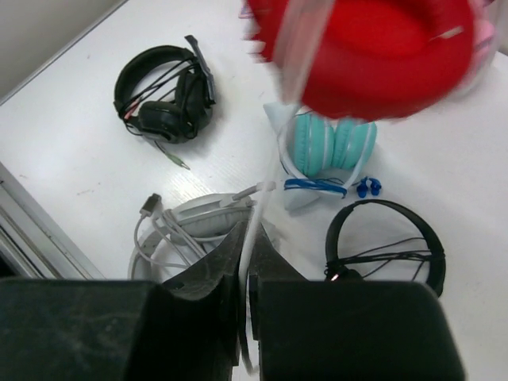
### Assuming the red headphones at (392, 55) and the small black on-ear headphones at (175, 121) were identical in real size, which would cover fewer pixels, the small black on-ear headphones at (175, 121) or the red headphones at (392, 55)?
the small black on-ear headphones

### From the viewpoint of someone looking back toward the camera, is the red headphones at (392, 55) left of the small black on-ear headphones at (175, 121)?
yes

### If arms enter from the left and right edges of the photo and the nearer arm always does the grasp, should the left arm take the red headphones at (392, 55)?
no

